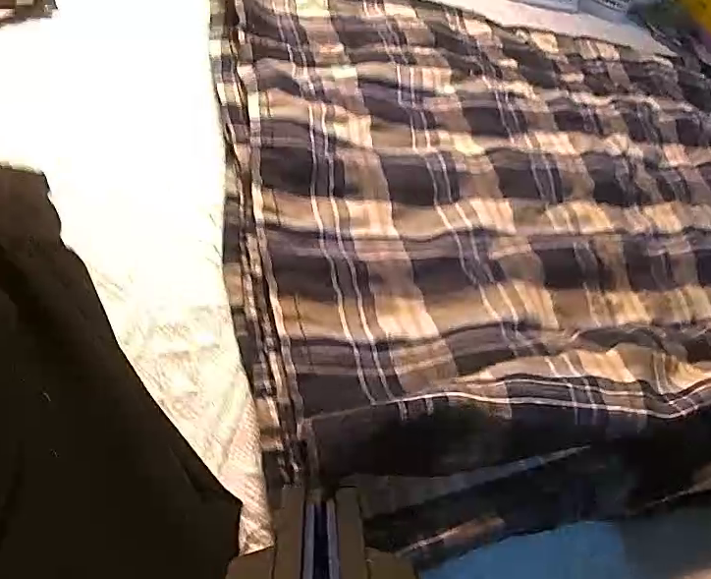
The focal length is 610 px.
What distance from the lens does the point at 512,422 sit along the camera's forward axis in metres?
0.13

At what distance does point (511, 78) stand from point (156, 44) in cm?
16.8

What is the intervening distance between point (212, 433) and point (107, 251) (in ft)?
0.21

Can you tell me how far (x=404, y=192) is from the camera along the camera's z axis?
21.0 centimetres

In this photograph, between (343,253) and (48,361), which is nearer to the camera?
(48,361)

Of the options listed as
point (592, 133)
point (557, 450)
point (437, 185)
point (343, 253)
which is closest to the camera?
point (557, 450)

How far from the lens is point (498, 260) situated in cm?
20.3

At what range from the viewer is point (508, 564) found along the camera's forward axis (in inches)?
5.83

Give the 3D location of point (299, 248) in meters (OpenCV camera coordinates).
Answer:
(-0.017, -0.012, 0.180)

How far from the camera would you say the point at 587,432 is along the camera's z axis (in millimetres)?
140

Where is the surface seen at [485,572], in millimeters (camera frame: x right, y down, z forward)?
(36, 74, 145)

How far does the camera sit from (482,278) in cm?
19.5

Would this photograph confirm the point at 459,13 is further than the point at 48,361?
Yes

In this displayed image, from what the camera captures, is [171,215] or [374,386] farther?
[171,215]

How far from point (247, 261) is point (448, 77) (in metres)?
0.14

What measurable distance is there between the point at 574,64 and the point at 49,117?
277 millimetres

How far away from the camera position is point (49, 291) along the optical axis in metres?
0.13

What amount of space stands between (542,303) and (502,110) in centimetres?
10.5

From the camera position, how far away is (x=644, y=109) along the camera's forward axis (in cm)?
29.7

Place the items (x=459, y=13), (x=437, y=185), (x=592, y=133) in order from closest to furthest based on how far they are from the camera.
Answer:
(x=437, y=185)
(x=592, y=133)
(x=459, y=13)

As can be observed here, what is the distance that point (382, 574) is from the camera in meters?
0.09

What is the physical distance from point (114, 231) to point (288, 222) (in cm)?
5.4

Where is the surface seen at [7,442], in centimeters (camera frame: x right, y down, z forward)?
(-7.1, 3.0, 10.6)
